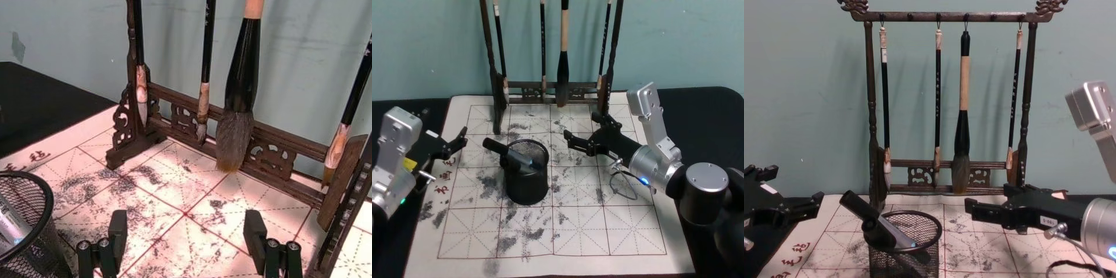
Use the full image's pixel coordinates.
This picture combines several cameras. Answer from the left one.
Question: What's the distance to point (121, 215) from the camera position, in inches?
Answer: 6.0 inches

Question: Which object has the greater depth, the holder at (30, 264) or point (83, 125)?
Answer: Point (83, 125)

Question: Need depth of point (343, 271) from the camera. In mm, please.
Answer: 267 millimeters

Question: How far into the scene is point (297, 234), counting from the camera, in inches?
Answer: 11.8 inches

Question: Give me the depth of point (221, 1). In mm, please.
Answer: 355 millimeters

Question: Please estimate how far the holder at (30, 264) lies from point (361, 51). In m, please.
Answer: 0.343 meters

